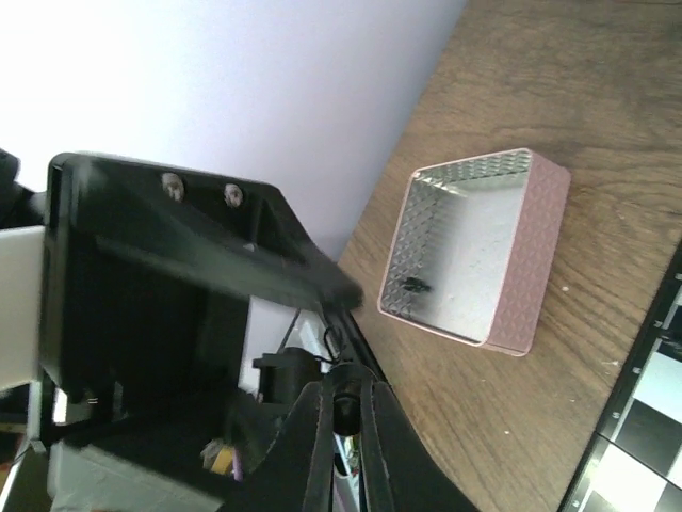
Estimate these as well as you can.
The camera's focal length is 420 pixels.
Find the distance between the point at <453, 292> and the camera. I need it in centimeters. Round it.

45 cm.

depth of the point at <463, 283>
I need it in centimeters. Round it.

44 cm.

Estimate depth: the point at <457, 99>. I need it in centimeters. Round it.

53 cm.

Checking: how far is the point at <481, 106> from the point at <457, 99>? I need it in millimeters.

53 mm.

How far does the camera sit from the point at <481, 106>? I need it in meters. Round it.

0.49 m.

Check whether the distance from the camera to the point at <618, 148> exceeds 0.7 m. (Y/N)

N.

